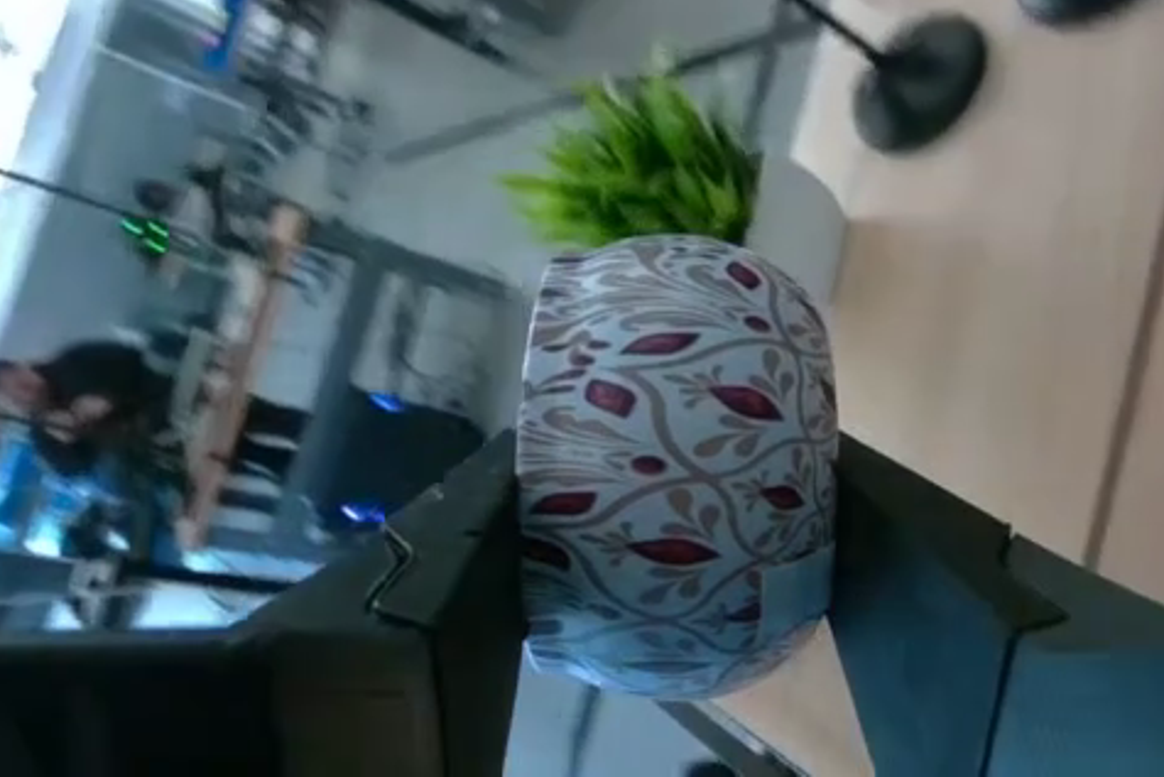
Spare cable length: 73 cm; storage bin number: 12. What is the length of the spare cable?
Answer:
The spare cable is 73 cm long.
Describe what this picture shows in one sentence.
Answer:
A dark gripper holds a pale object with a leafy vine pattern beside a table, with a blurry workspace in the background.
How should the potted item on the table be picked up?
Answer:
By its pot, gently.
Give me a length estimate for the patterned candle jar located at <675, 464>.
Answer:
The maximum extent of the patterned candle jar located at <675, 464> is roughly 5.8 centimeters.
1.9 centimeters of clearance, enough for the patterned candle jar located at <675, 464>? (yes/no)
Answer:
no
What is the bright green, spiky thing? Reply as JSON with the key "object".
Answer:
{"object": "plant"}
